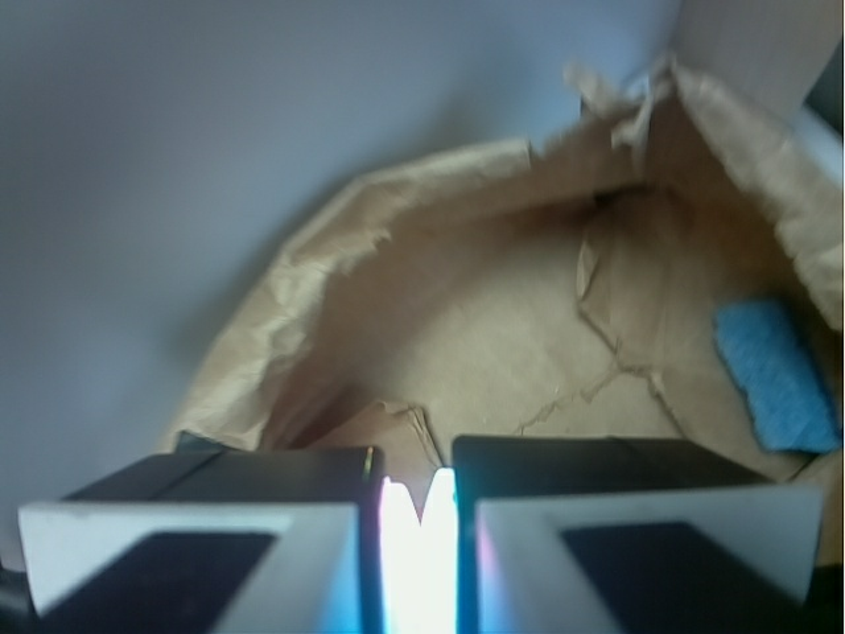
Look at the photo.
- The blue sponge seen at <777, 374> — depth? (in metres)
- 0.186 metres
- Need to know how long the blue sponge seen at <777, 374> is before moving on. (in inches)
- 2.9 inches
